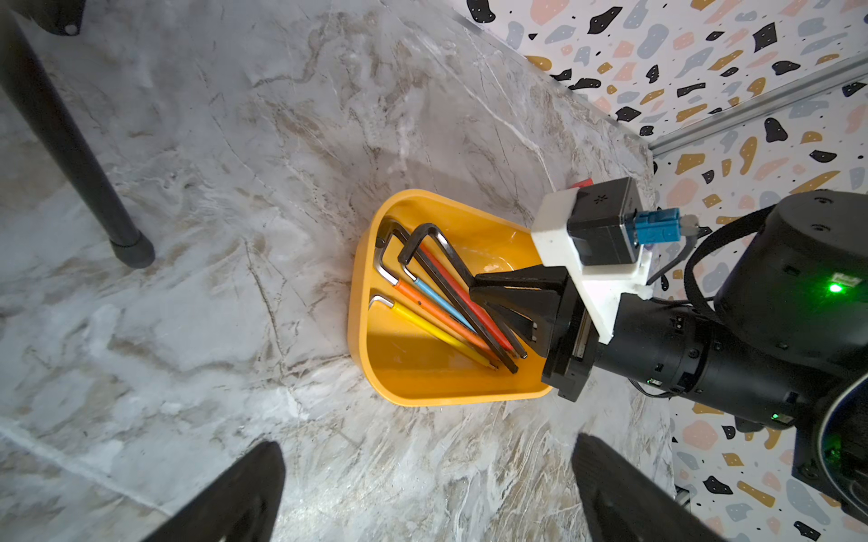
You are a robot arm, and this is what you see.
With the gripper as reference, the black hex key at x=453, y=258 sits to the right.
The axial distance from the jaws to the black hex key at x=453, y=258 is 0.196 metres.
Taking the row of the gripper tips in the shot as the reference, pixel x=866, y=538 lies below it.
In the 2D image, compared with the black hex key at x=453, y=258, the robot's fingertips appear lower.
